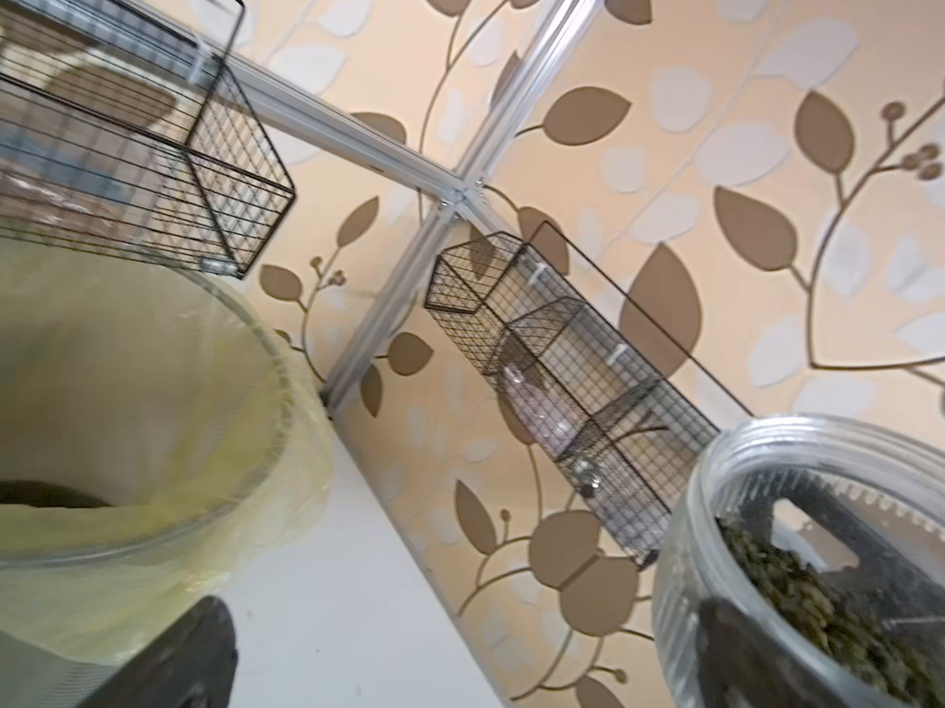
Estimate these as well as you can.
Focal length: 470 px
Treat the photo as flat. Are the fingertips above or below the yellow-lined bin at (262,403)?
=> below
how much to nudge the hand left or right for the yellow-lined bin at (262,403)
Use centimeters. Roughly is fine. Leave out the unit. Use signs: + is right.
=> -16
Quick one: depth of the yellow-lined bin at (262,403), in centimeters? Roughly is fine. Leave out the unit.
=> 36
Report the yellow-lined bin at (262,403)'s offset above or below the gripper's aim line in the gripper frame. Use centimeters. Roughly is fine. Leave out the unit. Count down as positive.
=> 11
